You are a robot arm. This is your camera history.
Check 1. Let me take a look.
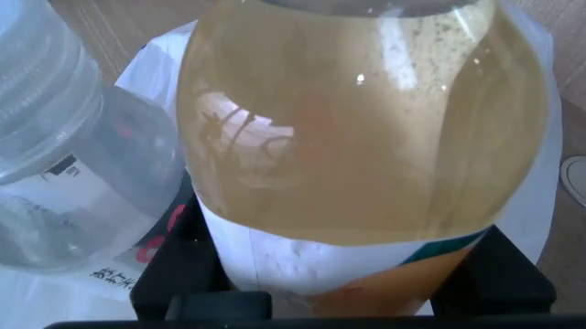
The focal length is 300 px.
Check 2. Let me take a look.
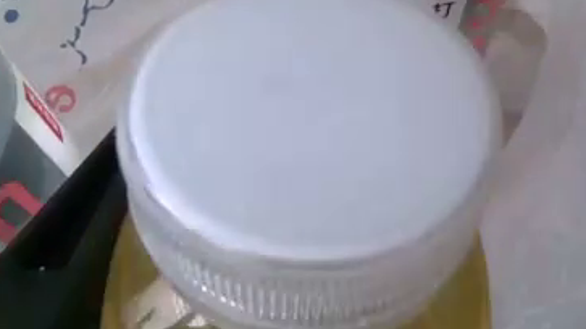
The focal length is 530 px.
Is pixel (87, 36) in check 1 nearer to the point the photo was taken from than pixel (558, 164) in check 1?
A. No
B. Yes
A. No
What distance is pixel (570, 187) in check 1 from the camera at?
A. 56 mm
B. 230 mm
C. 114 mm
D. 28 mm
B. 230 mm
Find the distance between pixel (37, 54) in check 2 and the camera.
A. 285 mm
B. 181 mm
B. 181 mm
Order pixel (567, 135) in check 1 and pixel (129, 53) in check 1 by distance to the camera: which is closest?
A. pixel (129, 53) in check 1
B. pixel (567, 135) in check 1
B. pixel (567, 135) in check 1
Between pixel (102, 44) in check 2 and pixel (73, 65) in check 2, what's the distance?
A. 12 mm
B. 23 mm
A. 12 mm
